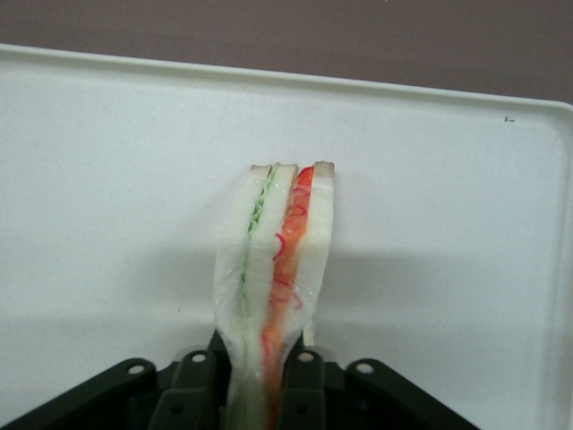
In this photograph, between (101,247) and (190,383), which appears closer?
(190,383)

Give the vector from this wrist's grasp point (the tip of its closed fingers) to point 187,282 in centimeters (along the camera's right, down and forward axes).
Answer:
(-4.7, -1.6, 3.9)

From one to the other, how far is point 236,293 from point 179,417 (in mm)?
54

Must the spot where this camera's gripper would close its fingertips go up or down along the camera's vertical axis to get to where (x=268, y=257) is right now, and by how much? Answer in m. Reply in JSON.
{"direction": "up", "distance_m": 0.037}

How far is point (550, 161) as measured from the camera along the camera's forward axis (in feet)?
0.72

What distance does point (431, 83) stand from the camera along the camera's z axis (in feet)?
0.69

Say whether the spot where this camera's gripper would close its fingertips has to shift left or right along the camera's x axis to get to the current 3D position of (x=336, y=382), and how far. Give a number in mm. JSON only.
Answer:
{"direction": "right", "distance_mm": 27}

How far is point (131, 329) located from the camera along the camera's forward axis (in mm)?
200

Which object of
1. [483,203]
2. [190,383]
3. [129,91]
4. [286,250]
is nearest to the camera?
[190,383]

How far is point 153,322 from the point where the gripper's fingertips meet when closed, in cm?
7.7

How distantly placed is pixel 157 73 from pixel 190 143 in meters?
0.04

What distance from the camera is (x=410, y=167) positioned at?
0.21 metres

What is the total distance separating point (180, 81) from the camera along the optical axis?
0.645ft

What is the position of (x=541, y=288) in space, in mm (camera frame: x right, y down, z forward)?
(162, 44, 221)

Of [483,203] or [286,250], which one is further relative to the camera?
[483,203]

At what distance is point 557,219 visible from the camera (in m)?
0.22

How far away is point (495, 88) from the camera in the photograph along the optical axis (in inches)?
8.46

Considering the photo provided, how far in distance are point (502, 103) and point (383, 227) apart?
0.11 meters

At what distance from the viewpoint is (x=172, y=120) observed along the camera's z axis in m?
0.20

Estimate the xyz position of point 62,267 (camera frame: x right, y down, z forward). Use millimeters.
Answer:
(-128, 27, 195)

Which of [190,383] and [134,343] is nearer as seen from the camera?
[190,383]

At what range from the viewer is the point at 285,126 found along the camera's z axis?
0.20 metres

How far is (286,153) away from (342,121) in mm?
38

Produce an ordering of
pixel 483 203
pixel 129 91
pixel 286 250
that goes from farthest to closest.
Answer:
pixel 483 203, pixel 129 91, pixel 286 250

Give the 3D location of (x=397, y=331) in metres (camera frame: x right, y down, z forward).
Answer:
(0.067, 0.069, 0.214)

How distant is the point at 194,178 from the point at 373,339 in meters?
0.14

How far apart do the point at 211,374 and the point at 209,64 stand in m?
0.17
